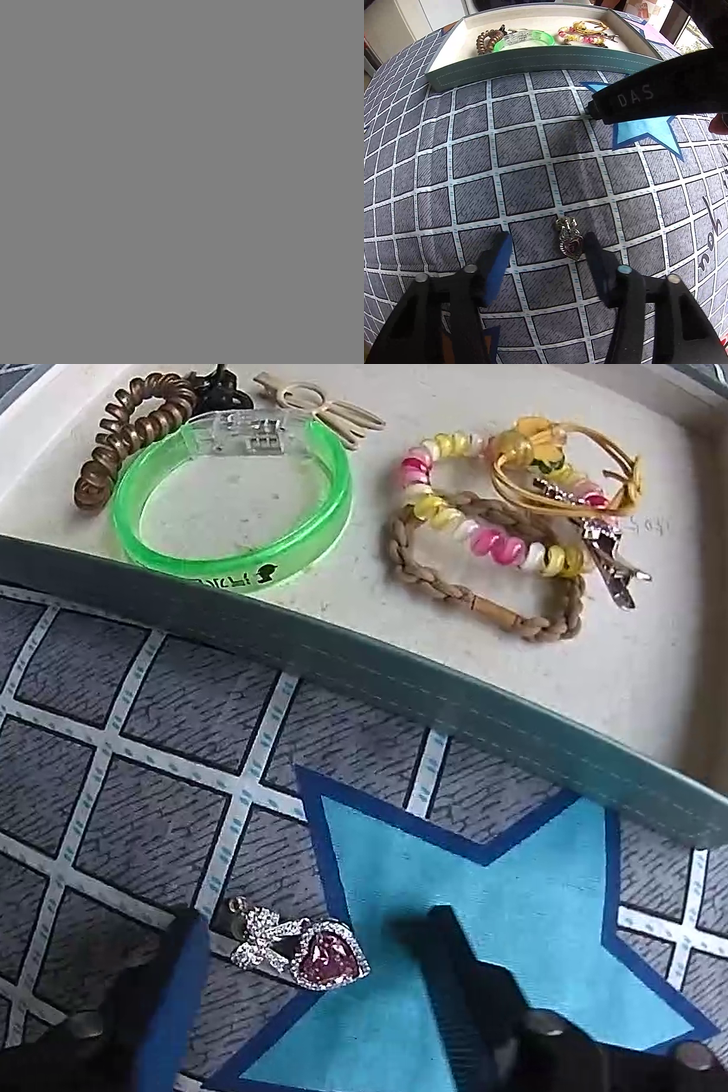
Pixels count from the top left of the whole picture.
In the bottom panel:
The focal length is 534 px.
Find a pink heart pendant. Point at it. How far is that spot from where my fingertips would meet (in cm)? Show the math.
Where the fingertips would meet: pixel (316, 935), depth ≈ 12.9 cm
Pink heart pendant: pixel (305, 951), depth ≈ 11.9 cm
Ahead = object depth - fingertip depth = 11.9 - 12.9 = -1.0 cm
Right of the fingertips ≈ -0.3 cm
Down from the fingertips ≈ 0.1 cm
Straight-line distance = sqrt(ahead^2 + right^2 + down^2) = sqrt((-1.0)^2 + (-0.3)^2 + 0.1^2) = 1.0 cm
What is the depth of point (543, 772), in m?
0.127
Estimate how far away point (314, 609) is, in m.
0.144
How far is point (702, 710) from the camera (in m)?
0.128
